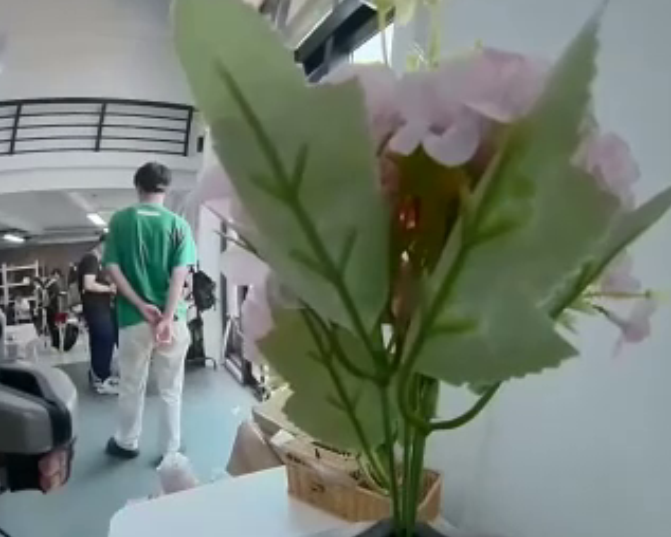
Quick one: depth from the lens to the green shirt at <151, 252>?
about 178.5 centimeters
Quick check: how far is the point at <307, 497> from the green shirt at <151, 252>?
about 168.3 centimeters
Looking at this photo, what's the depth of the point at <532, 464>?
about 41.8 centimeters
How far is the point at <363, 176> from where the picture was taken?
about 8.0 centimeters
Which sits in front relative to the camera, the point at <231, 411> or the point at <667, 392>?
the point at <667, 392>
